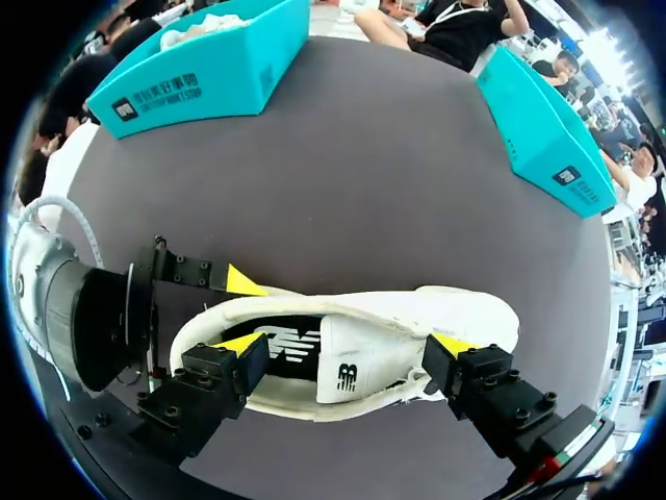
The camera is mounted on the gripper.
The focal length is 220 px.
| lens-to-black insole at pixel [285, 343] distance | 15 cm. |
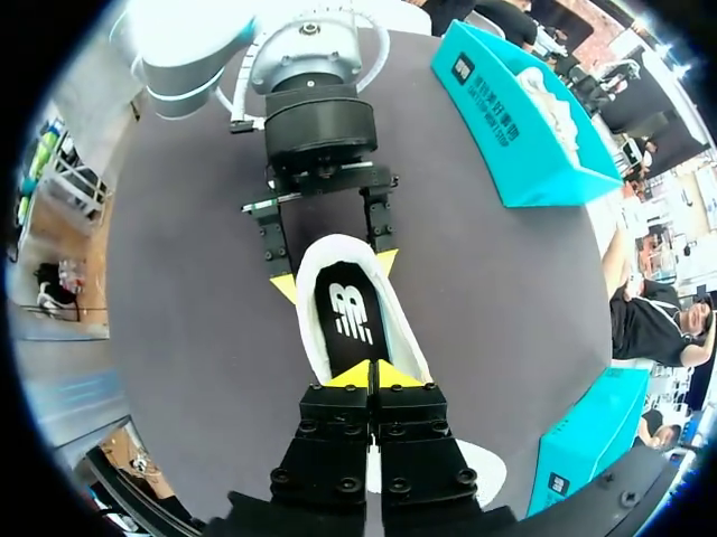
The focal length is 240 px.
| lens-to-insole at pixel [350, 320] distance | 21 cm. |
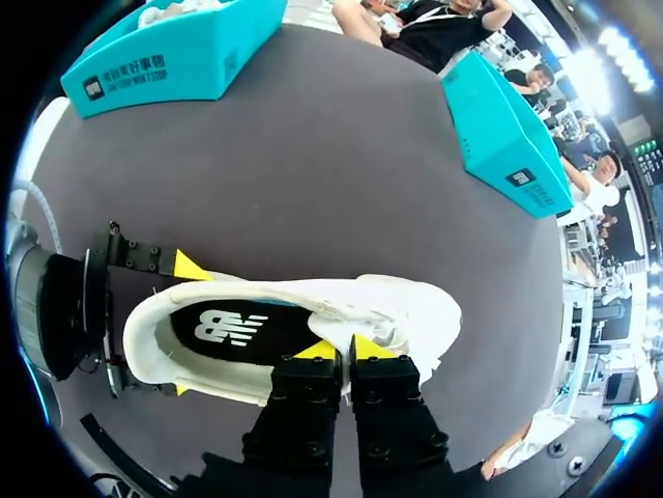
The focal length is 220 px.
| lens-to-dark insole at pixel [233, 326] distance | 15 cm. |
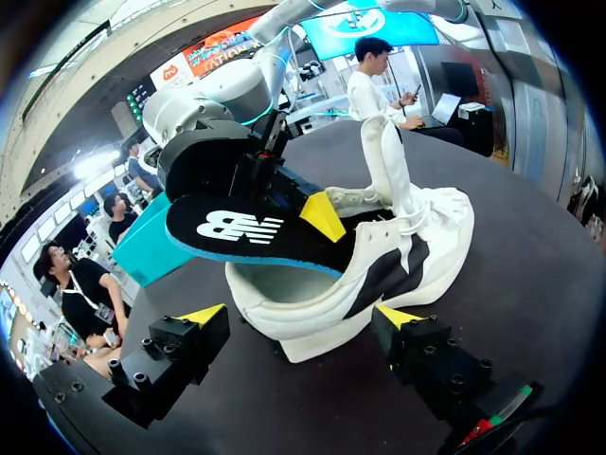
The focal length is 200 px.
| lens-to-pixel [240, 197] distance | 18 cm. |
